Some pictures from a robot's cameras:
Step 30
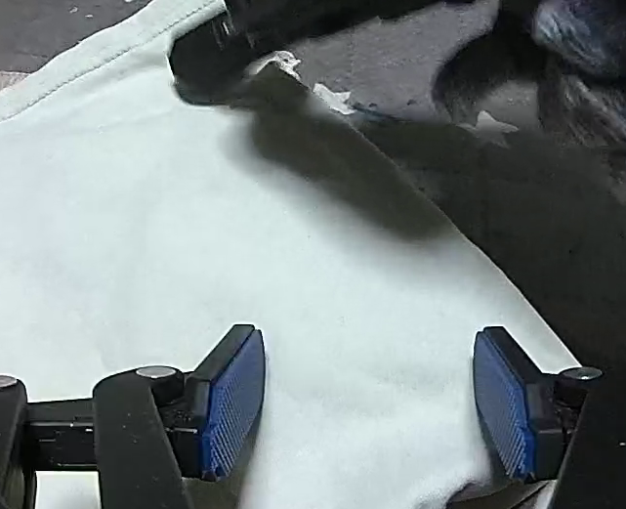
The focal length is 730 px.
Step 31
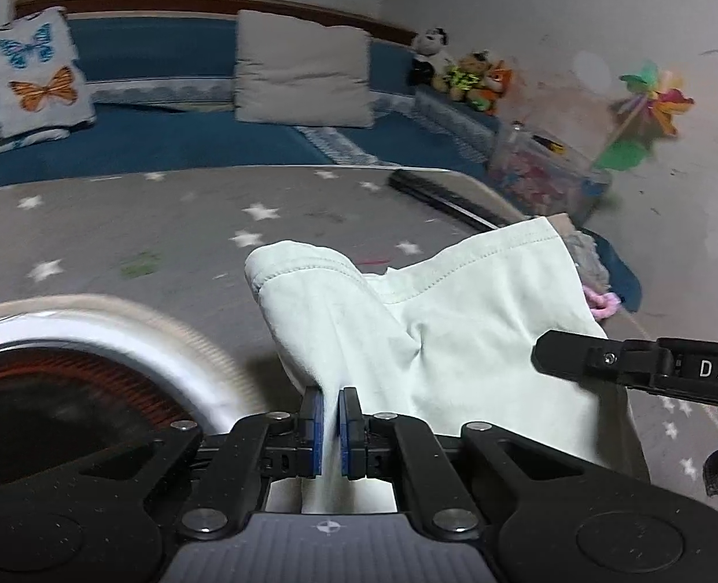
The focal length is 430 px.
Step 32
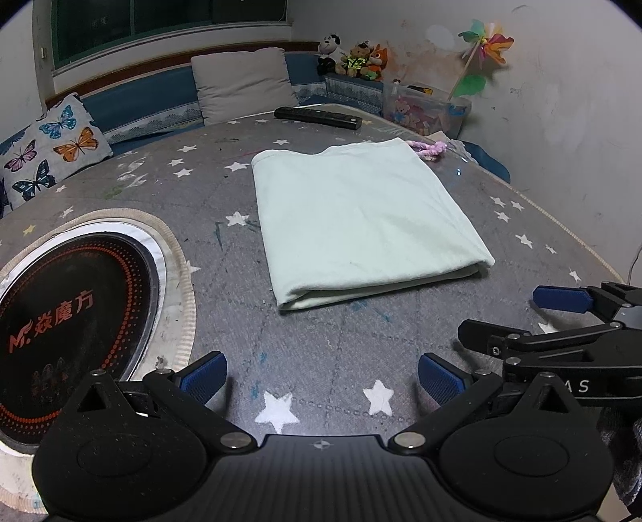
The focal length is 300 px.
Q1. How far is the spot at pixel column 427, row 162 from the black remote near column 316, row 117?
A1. 0.21 metres

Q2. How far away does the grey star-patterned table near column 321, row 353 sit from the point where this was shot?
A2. 0.18 metres

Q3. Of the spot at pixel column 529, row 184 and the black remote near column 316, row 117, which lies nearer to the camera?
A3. the black remote near column 316, row 117

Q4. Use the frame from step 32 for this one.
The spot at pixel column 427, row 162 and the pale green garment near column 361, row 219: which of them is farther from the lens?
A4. the spot at pixel column 427, row 162

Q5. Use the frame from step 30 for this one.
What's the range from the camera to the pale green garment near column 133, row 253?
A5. 0.19 metres

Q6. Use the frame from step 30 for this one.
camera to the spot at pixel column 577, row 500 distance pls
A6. 0.07 metres

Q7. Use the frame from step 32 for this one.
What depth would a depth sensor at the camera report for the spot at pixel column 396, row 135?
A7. 0.47 metres

